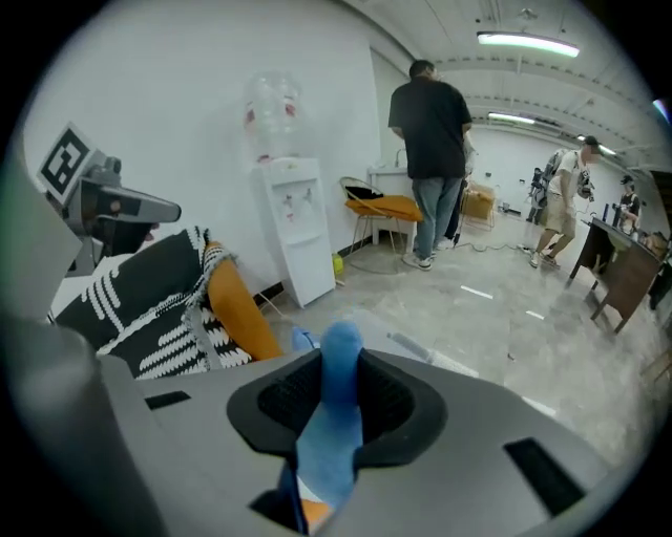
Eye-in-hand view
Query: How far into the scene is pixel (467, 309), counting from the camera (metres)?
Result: About 0.900 m from the camera.
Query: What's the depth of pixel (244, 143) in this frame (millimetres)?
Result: It's 676 mm away.
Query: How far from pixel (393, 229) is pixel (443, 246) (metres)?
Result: Around 0.653 m, point to point.
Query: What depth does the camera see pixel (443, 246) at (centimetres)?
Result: It's roughly 165.0 cm from the lens.
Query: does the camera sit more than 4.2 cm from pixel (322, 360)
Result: yes
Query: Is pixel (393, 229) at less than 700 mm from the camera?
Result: no
